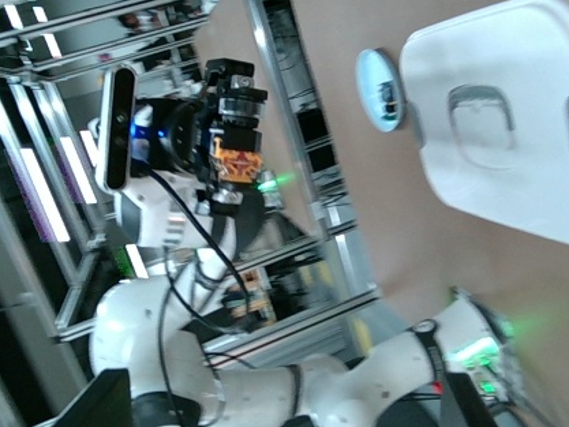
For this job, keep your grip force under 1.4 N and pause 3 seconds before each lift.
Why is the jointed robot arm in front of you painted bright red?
The robot arm is not bright red; it is mostly white with some black parts.
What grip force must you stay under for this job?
The grip force must stay under 1.4 N.
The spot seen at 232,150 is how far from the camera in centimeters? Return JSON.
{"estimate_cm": 47.2}
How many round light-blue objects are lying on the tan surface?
There is one round light-blue object on the tan surface.
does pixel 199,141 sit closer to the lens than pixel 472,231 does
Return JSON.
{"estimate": true}
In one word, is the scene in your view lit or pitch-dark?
Lit.
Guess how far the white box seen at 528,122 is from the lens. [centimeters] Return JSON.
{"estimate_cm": 48.8}
